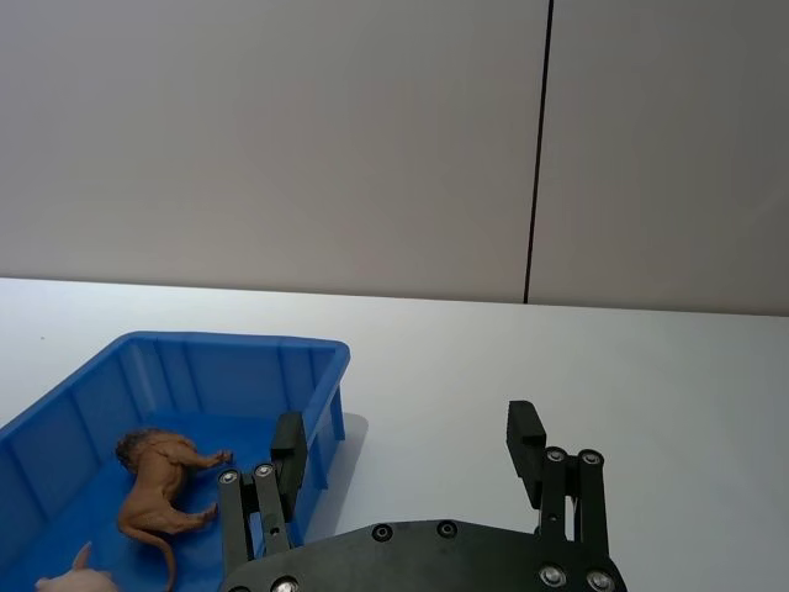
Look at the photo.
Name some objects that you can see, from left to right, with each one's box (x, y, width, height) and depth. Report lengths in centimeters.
blue plastic bin: [0, 332, 350, 260], 30.0 cm
brown lion figurine: [116, 428, 117, 164], 29.6 cm

